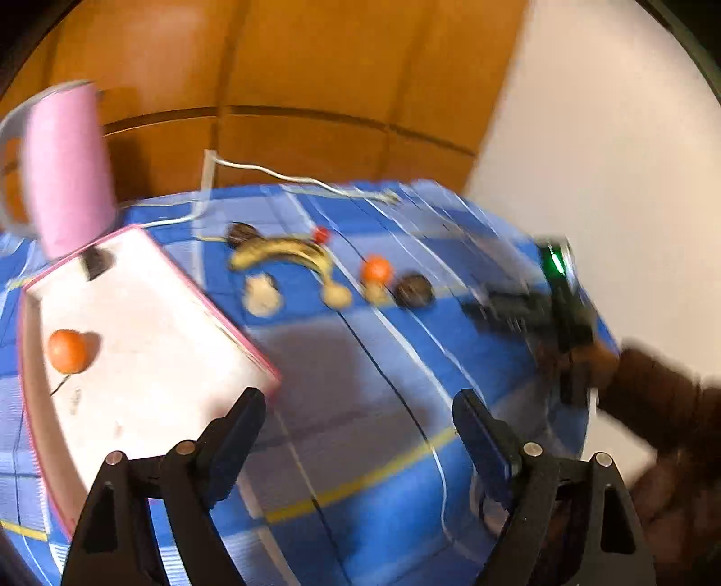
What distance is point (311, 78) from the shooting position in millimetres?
386

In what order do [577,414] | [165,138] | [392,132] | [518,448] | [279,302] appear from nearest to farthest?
[518,448] < [279,302] < [577,414] < [165,138] < [392,132]

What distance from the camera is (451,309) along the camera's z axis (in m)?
0.330

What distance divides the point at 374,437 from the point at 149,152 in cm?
56.3

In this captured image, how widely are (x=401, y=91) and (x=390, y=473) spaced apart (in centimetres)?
70.4

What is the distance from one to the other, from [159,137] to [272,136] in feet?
0.741

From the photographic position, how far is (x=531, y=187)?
2.101 feet

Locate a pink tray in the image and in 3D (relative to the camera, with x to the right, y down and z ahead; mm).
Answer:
[149, 342], at (-174, 24, 182)

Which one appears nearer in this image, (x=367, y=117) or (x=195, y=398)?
(x=195, y=398)

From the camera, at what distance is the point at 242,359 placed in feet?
0.629

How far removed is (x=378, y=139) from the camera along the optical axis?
0.561m

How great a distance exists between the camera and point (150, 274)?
23.5 cm

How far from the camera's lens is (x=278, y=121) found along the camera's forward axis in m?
0.428

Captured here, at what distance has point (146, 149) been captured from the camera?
0.321 metres

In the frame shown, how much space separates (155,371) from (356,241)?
1.037 feet

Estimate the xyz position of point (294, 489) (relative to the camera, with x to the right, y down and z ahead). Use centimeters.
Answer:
(-3.9, 10.7, 14.2)

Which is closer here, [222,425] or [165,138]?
[222,425]

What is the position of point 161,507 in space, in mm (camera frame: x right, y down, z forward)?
(-119, 117, 104)
